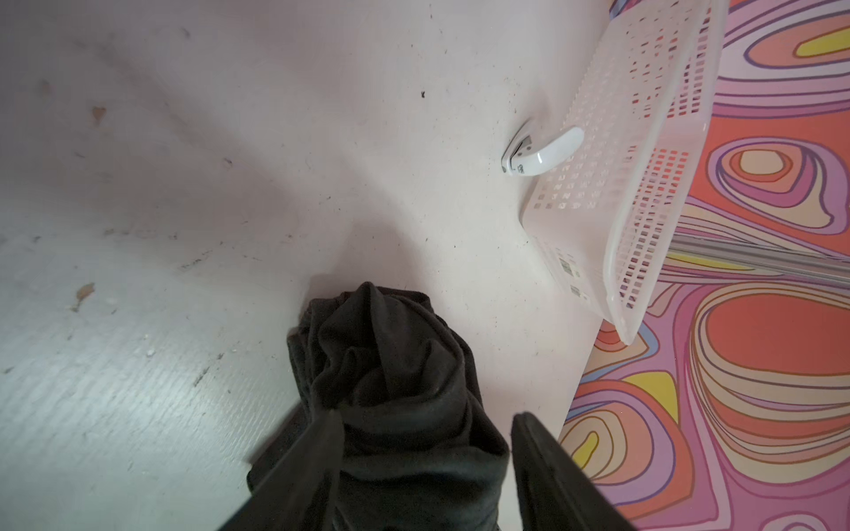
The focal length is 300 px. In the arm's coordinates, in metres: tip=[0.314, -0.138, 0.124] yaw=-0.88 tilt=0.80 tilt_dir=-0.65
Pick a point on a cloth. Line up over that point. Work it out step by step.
Cloth: at (382, 363)
Spot straight below the gripper: (290, 313)
Gap right in the image ≈ 0.014 m
Gap up in the image ≈ -0.006 m
Image right, in the arm's axes = (cos(yaw), sin(yaw)) = (cos(-0.88), sin(-0.88)) = (0.637, -0.771)
Image up, in the arm's axes = (-sin(yaw), cos(yaw)) = (0.771, 0.637)
Move = gap right · image right + gap up · image up = 0.014 · (0.637, -0.771) + (-0.006) · (0.771, 0.637) = (0.004, -0.015) m
New position = tip + move = (0.314, -0.138) + (0.004, -0.015) = (0.318, -0.153) m
Length of the move = √(0.004² + (-0.015)²) = 0.016 m
Lined up before moving (within 0.02 m)? 0.016 < 0.02, so yes
